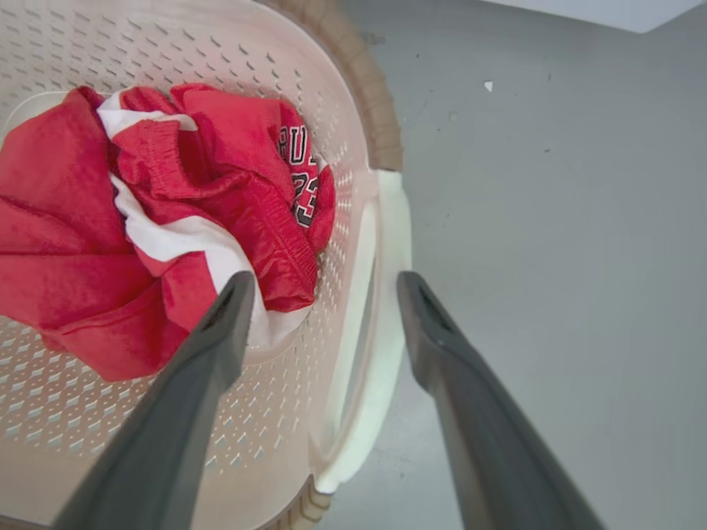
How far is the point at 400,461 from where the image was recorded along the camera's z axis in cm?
30.4

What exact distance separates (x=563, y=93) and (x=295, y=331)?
0.802ft

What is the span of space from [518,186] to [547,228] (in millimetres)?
38

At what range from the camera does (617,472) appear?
0.304 meters

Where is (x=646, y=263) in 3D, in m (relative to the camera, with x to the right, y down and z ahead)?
(0.213, -0.001, 0.281)

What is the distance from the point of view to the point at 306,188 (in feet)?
0.708

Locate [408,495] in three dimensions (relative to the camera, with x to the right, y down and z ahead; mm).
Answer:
(45, 192, 307)

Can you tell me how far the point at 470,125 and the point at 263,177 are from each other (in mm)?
155

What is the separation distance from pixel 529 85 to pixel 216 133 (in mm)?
215

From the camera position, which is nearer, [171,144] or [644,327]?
[171,144]

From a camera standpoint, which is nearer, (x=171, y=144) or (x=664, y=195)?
(x=171, y=144)

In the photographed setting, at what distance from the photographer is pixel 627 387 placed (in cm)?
29.3

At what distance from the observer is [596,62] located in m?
0.257

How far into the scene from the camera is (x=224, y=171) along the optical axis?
0.706 ft

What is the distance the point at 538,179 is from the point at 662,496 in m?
0.279

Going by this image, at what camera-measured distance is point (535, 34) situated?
10.02 inches

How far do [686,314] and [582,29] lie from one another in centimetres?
21.8

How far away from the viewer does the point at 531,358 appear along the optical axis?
294 millimetres

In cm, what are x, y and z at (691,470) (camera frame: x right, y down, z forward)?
(26.9, 16.3, 30.1)

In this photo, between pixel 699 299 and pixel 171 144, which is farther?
pixel 699 299

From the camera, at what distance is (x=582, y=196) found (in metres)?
0.275
